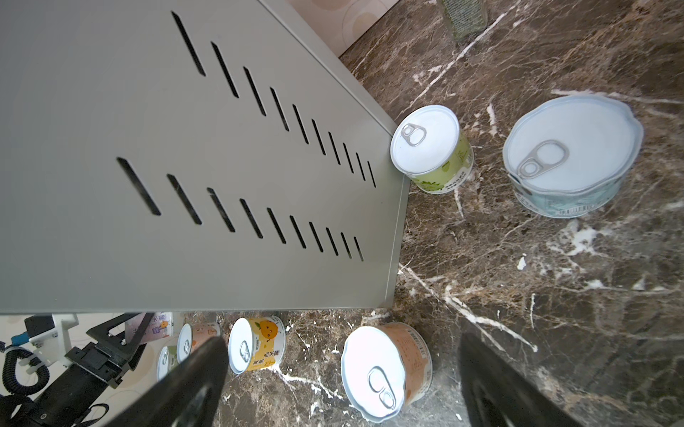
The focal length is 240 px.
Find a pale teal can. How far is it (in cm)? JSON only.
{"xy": [570, 163], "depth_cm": 17.2}
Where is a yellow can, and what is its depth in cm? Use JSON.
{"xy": [259, 343], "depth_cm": 37.1}
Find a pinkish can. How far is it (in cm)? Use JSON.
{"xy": [159, 325], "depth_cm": 40.6}
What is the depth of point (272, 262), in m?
0.172
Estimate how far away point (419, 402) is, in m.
0.252
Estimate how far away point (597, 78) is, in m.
0.222
